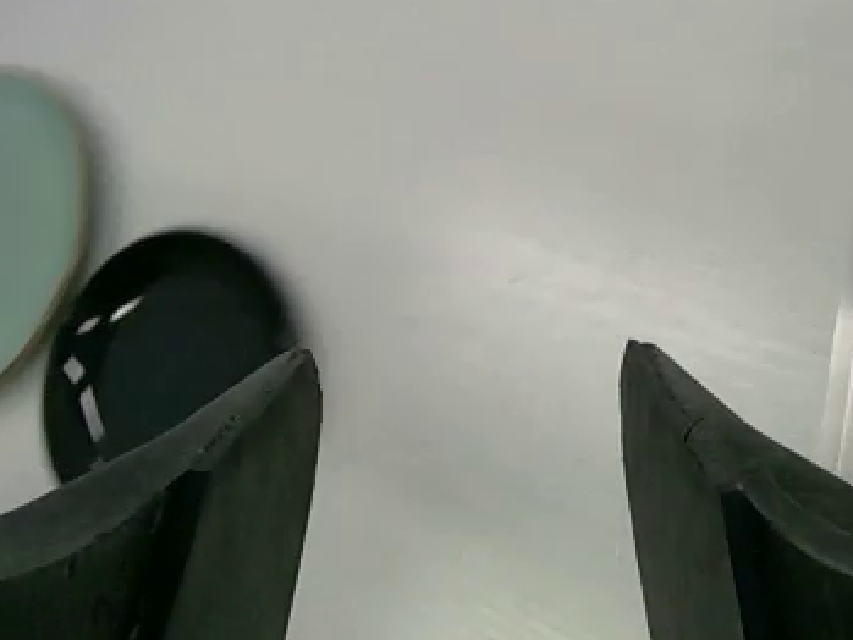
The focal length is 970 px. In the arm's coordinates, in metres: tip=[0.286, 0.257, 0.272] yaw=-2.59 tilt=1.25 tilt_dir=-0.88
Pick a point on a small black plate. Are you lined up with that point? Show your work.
Small black plate: at (182, 316)
Spot straight below the gripper: (747, 494)
Error right in the picture ~ -0.258 m
Error up in the picture ~ 0.094 m
Picture right, in the arm's axes = (cos(yaw), sin(yaw)) = (cos(-2.59), sin(-2.59)) = (-0.852, -0.524)
Picture up, in the arm's axes = (-sin(yaw), cos(yaw)) = (0.524, -0.852)
Move = error right * picture right + error up * picture up = -0.258 * (-0.852, -0.524) + 0.094 * (0.524, -0.852) = (0.269, 0.055) m
New position = tip + move = (0.286, 0.257) + (0.269, 0.055) = (0.555, 0.312) m
Length of the move = sqrt(0.269**2 + 0.055**2) = 0.275 m
Lined up (within 0.02 m)? 0.275 >= 0.02, so no
